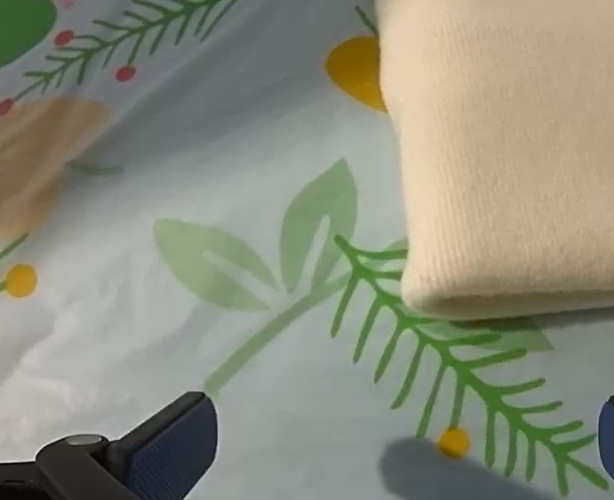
depth of the point at 48,195:
255mm.
the point at 393,361 z-depth:
210mm.
closest between the point at 138,76 and the point at 13,415:
The point at 13,415.
